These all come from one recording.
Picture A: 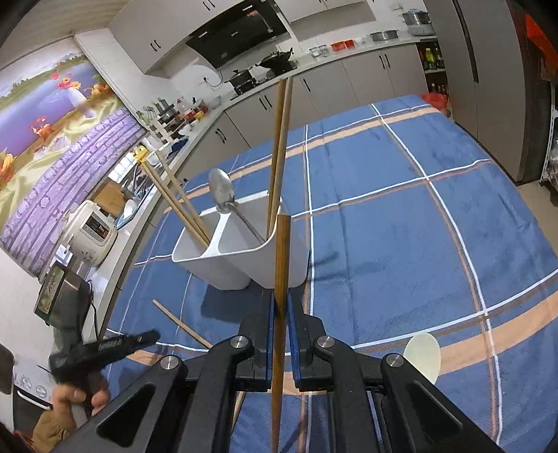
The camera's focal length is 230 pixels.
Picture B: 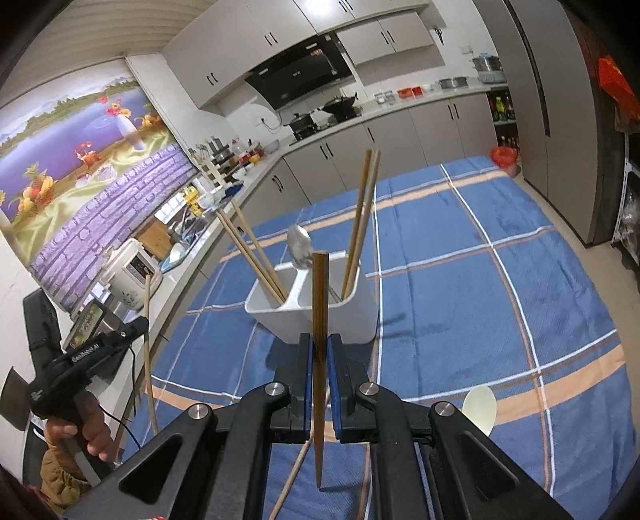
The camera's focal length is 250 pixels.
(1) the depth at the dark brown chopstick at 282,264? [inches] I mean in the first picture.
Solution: The camera is 4.4 in from the dark brown chopstick at 282,264.
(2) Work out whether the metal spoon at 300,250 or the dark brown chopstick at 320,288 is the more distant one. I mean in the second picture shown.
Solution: The metal spoon is the more distant one.
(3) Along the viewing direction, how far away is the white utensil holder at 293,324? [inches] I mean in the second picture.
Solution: Maybe 11.5 in.
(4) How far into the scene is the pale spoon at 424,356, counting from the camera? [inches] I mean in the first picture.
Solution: Maybe 5.5 in.
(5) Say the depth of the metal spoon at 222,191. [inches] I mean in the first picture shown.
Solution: Close to 10.0 in.
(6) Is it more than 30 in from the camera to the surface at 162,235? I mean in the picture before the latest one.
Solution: Nope
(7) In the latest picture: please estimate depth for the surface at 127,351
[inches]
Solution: It's roughly 27.7 in from the lens.
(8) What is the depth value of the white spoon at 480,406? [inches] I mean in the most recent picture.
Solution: That's 6.8 in.
